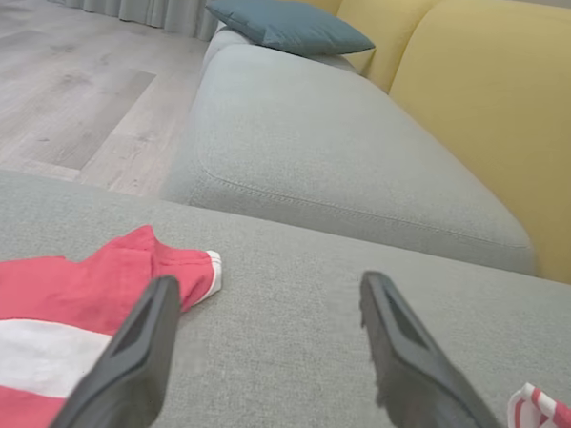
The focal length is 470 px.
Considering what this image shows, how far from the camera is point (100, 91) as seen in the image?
6.070ft

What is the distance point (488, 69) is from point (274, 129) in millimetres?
590

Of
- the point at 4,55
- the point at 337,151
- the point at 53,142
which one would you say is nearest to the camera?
the point at 337,151

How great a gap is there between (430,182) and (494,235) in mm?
123

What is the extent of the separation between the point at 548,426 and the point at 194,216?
12.19 inches

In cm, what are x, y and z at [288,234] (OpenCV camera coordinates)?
(0.3, 2.0, 43.9)

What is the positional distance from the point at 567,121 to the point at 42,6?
3388mm

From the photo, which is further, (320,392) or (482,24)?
(482,24)

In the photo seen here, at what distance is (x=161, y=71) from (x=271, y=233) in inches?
86.42

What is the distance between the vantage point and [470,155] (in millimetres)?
1038

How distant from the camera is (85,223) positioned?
363 mm

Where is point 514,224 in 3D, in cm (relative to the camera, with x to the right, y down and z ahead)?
(35.9, 1.7, 74.1)

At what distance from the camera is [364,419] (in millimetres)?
249

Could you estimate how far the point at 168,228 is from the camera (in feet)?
1.271

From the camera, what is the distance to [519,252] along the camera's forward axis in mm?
702

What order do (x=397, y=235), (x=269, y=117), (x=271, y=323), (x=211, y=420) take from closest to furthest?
(x=211, y=420), (x=271, y=323), (x=397, y=235), (x=269, y=117)

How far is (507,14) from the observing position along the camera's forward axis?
3.582 ft

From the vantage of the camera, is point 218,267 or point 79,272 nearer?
point 79,272

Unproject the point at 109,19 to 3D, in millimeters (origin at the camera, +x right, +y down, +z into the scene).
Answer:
(-1245, -1373, 3317)

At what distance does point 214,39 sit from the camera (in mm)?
1793

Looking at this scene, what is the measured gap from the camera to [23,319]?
0.710ft

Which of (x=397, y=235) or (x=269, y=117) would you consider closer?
(x=397, y=235)

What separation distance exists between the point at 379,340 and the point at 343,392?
0.630 ft
